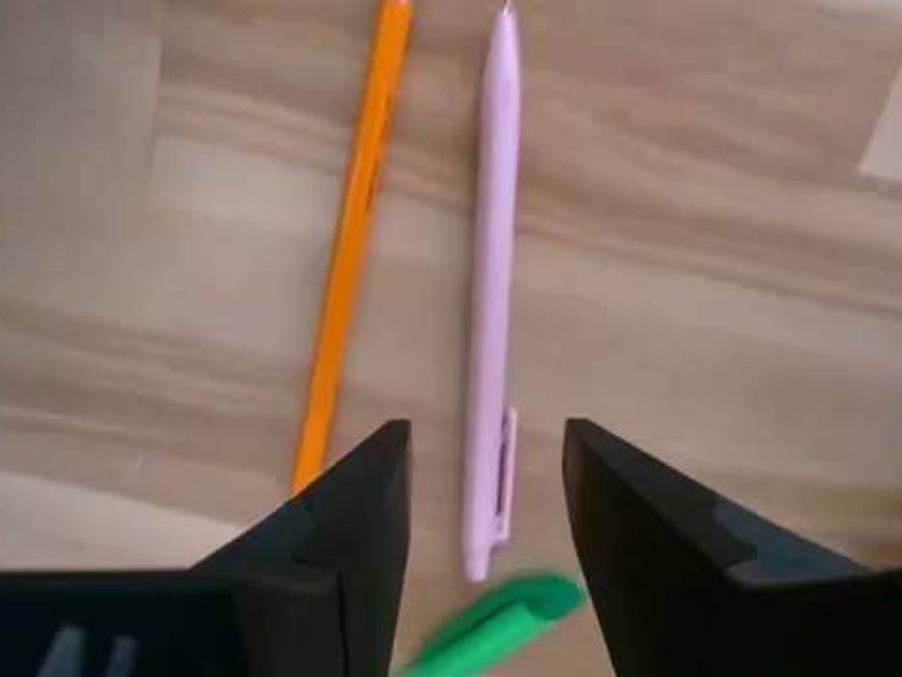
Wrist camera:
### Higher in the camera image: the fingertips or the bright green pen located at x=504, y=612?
the fingertips

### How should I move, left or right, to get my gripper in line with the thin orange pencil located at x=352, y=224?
left

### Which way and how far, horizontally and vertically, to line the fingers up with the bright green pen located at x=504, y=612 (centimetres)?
right by 0.9 and down by 8.1

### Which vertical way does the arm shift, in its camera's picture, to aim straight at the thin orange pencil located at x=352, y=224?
up

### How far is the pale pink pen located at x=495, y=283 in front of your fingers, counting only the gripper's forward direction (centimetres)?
5.7

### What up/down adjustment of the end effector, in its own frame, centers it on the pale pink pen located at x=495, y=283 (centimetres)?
up by 1.4

